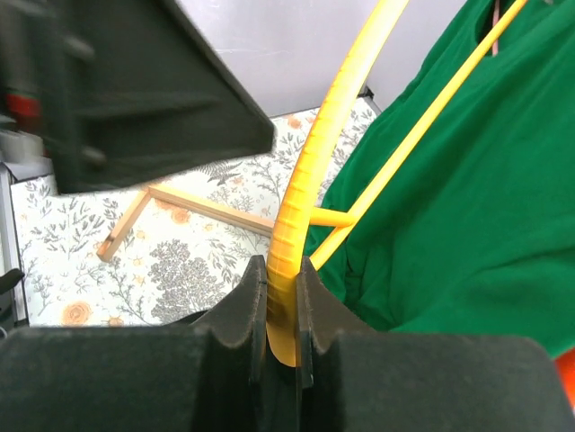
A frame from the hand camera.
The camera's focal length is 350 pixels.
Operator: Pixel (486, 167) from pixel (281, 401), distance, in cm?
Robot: 32.6
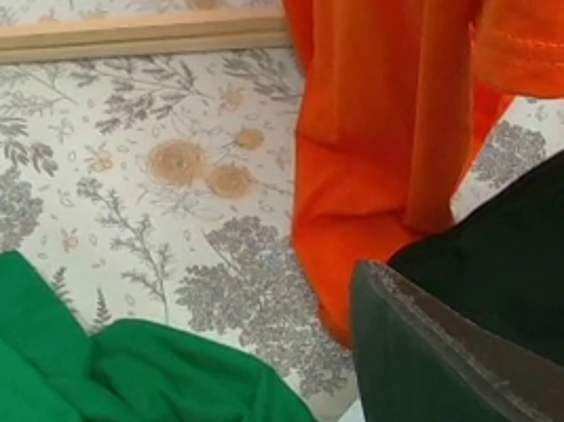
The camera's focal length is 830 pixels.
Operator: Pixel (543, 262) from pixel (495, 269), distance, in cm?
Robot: 2.2
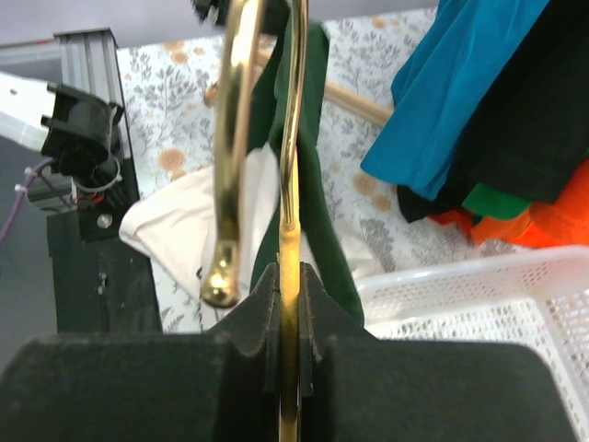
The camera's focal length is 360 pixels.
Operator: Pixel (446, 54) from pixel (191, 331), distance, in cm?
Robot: 42.0
